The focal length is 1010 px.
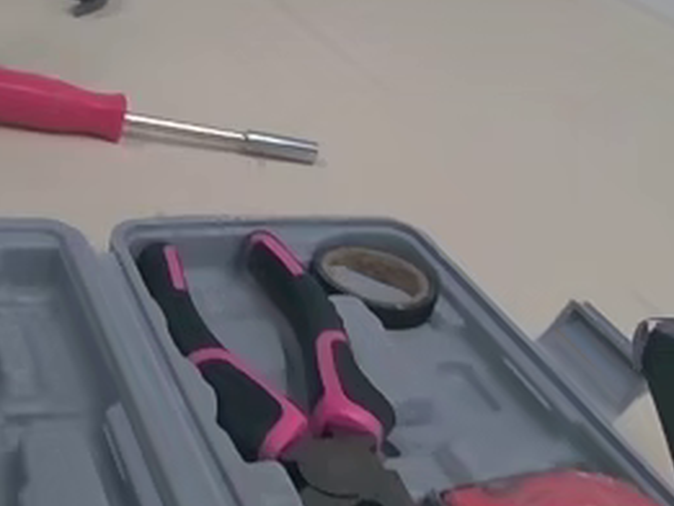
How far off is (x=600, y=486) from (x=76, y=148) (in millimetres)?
248

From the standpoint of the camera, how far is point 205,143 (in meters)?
0.45

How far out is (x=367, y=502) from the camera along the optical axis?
0.25 metres

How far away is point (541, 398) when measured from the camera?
316 millimetres

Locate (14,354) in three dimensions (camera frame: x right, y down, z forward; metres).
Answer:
(-0.088, 0.028, 0.270)

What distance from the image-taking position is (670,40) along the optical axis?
32.23 inches

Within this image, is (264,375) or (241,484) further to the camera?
(264,375)

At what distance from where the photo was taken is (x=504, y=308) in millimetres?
383

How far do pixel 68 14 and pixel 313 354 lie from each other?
331 millimetres

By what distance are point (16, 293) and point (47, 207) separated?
72 mm

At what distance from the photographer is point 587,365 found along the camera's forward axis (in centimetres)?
32.1

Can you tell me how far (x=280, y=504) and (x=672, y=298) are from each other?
24.4 cm

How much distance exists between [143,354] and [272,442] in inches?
1.87

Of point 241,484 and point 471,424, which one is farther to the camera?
point 471,424

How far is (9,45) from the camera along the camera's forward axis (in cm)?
48.8

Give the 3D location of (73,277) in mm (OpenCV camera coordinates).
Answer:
(-79, 7, 301)

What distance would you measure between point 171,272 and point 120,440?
78 millimetres

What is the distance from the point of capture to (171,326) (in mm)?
294

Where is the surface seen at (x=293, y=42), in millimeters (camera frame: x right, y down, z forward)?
(-26, -124, 600)

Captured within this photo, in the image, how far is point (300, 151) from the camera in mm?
455
